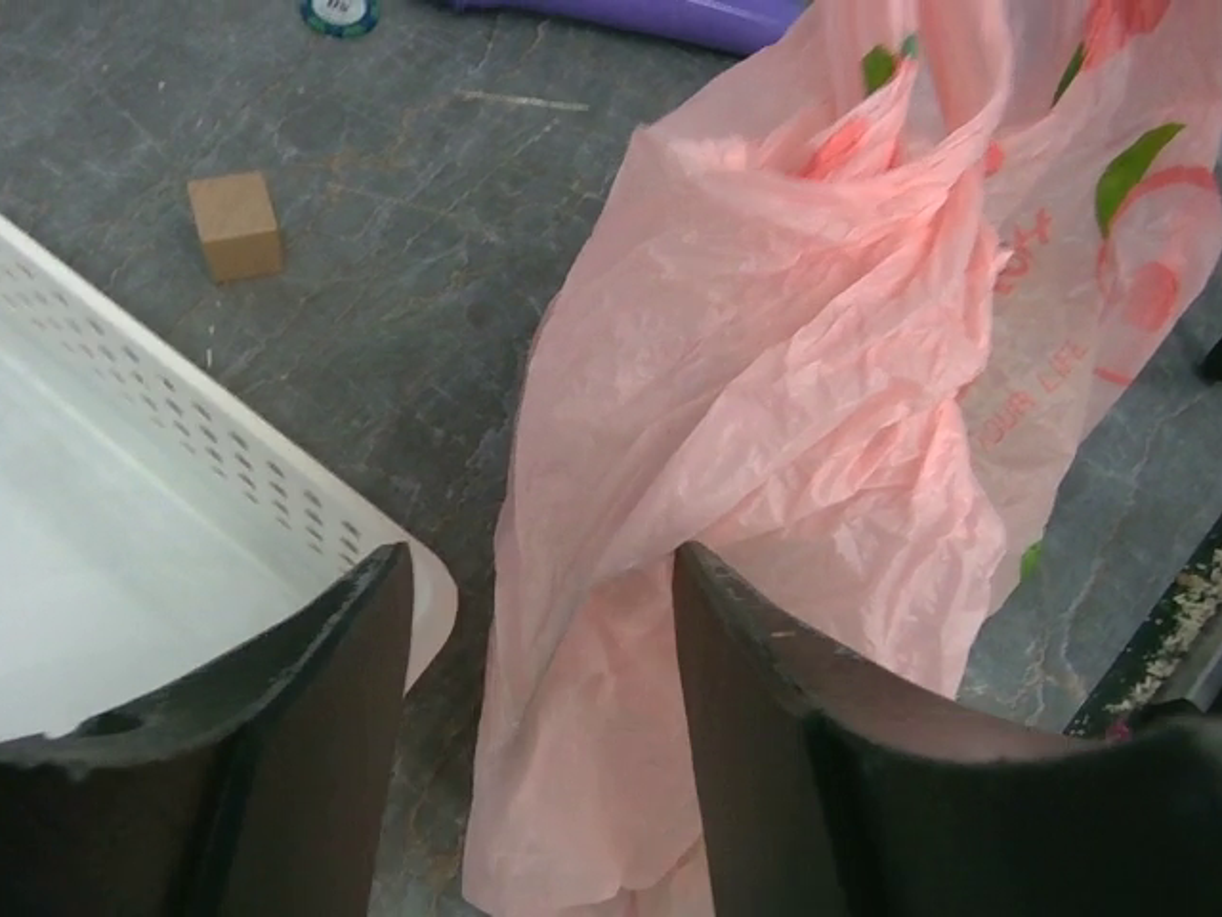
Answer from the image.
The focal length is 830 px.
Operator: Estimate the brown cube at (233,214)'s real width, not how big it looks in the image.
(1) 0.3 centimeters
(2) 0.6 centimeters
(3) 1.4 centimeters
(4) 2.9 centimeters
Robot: (4) 2.9 centimeters
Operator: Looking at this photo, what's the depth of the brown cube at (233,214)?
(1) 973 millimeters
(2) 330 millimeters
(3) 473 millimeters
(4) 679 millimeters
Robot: (2) 330 millimeters
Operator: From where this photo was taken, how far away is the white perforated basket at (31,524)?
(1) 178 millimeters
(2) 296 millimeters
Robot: (2) 296 millimeters
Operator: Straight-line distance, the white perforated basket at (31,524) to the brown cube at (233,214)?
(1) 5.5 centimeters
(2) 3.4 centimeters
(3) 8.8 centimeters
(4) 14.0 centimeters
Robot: (4) 14.0 centimeters
